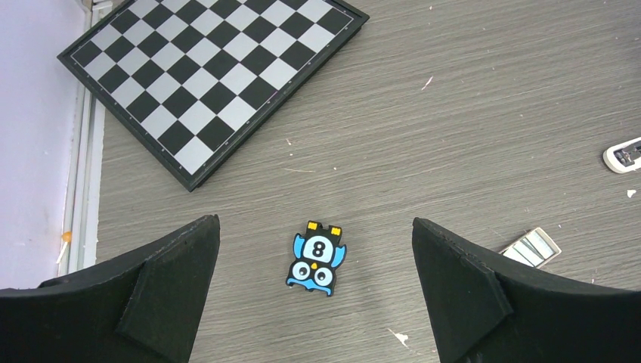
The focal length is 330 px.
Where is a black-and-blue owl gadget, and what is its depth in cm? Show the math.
Pixel: (319, 252)
Edges: (309, 290), (324, 229)
Size in pixels = √((324 - 309)² + (290 - 229)²) = 63 px
Physical size ≈ 6.1 cm
Depth = focal length · physical size / size in pixels = 330 · 6.1 / 63 = 32.0 cm
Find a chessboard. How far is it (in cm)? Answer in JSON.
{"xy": [192, 66], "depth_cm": 42.3}
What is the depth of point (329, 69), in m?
0.425
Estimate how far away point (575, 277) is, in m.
0.312
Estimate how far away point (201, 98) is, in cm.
40.3
